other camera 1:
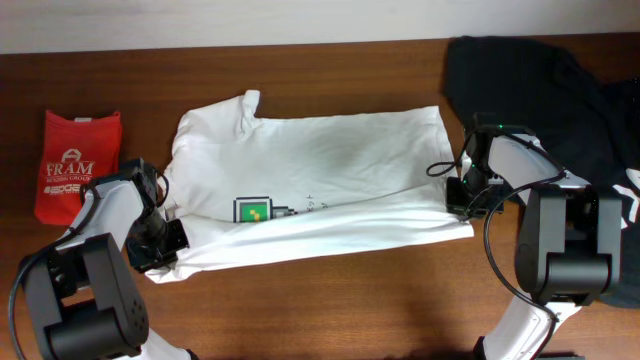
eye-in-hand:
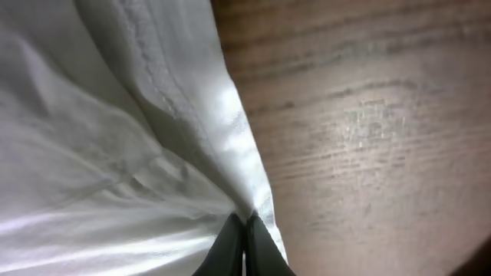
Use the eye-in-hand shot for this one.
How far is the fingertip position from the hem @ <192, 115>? About 5.0 centimetres.
